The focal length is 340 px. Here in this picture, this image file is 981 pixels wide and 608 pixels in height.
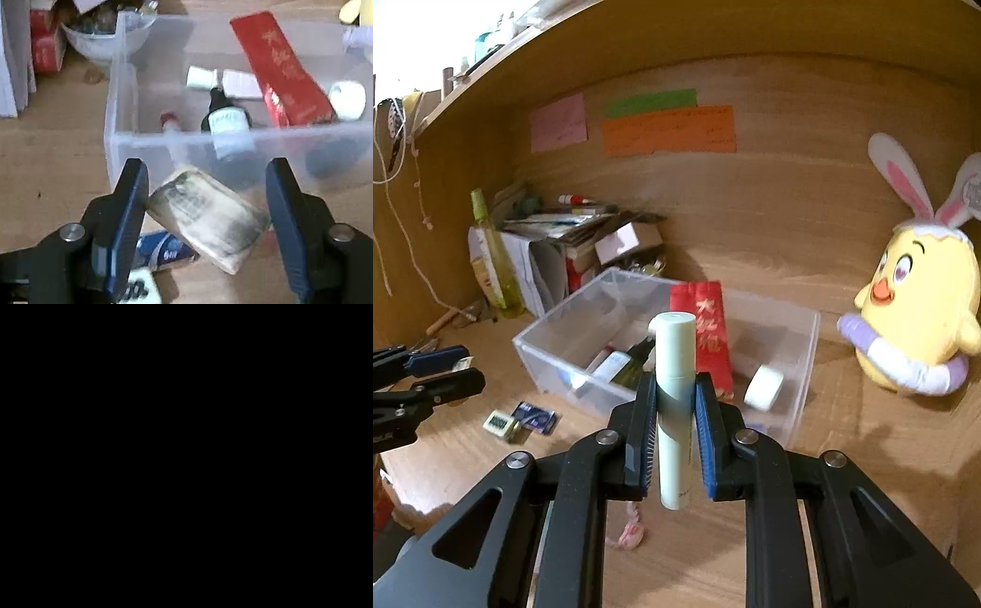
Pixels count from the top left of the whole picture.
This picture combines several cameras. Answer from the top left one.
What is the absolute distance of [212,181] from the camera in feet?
0.402

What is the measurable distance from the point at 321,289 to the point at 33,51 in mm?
327

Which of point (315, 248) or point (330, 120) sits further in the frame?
point (330, 120)

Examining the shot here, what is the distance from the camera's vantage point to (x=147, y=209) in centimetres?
11.9

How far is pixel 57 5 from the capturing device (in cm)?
30.6

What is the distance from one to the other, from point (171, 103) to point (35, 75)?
156 mm

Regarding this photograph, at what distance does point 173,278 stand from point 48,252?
0.153 metres

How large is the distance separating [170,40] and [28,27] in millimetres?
140

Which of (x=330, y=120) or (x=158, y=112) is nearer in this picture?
(x=330, y=120)

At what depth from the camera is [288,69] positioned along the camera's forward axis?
0.302 meters

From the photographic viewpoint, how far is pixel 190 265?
22.0 cm

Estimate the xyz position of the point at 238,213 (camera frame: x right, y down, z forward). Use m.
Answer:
(0.017, 0.021, 0.116)

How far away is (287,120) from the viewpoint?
28.0cm

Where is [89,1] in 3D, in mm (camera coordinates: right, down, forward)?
(-100, -146, 307)

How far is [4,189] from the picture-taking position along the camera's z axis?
0.244m

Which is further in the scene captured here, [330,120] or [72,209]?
[330,120]

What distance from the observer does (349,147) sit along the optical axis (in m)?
0.227
